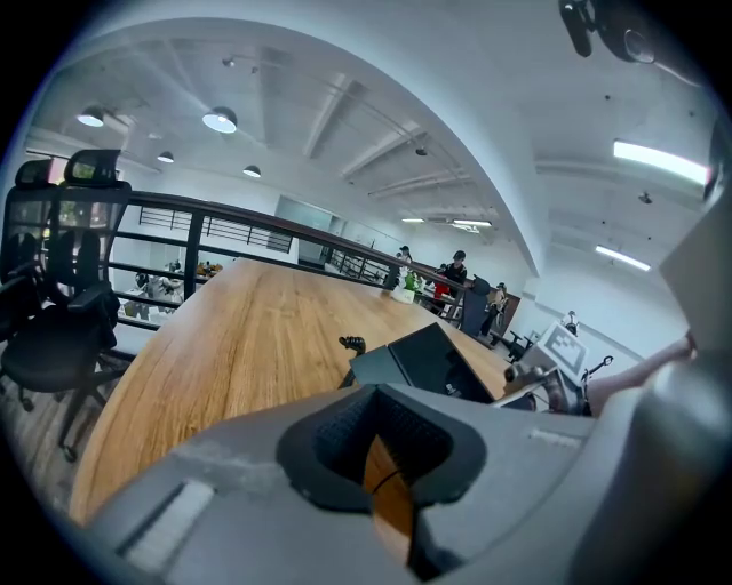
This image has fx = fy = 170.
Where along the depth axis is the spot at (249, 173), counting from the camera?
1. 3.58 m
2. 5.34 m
1. 3.58 m
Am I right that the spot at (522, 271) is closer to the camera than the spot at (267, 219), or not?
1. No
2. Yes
1. No
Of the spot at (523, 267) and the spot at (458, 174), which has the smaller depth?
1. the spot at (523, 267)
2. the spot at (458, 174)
2. the spot at (458, 174)
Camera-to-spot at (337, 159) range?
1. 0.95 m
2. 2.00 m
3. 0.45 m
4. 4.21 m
4. 4.21 m
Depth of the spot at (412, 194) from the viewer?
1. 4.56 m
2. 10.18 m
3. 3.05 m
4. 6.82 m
1. 4.56 m
